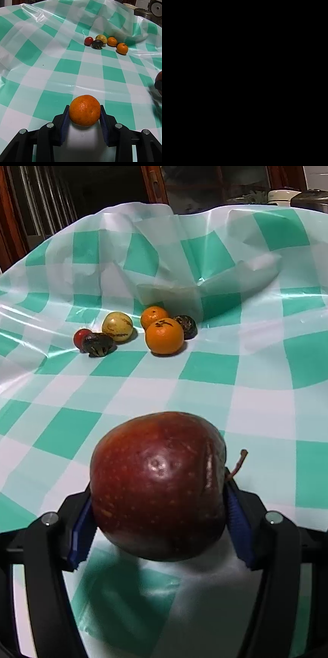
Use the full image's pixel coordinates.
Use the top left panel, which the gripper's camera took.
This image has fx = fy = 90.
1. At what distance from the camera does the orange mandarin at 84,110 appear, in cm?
9.6 cm
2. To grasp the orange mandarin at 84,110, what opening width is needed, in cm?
3.7 cm
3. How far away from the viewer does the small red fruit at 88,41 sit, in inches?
11.7 in
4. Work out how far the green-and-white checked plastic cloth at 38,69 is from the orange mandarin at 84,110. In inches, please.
6.2 in
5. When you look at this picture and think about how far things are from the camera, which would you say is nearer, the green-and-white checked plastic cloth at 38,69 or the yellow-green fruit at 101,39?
the green-and-white checked plastic cloth
